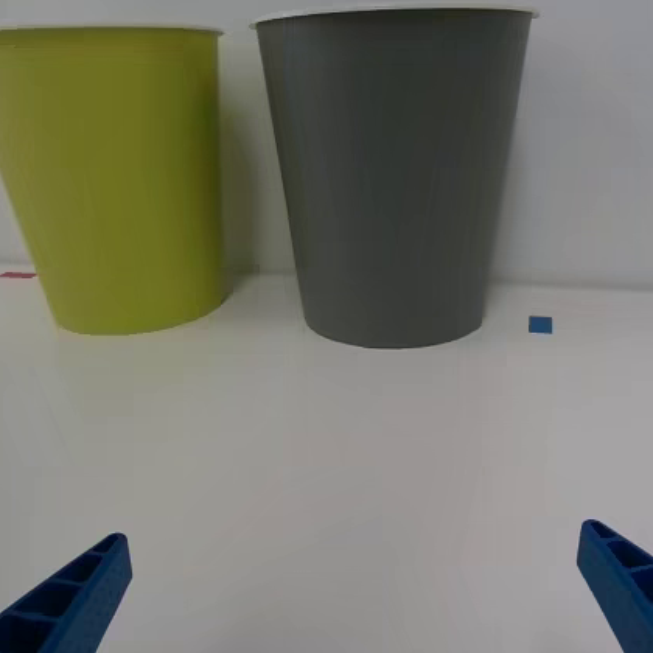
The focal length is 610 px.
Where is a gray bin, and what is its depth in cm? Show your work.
Position in the image: (392, 174)
Opposite edges: (394, 10), (394, 349)
Span in pixels = 349 - 10 = 339 px
True span: about 22.4 cm
Distance from the camera = focal length * true span / span in pixels = 610 * 22.4 / 339 = 40.3 cm
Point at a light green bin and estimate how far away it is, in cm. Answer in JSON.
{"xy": [115, 181], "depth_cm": 45.3}
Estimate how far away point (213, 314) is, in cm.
54.4
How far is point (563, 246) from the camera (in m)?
0.57
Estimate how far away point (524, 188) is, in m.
0.56
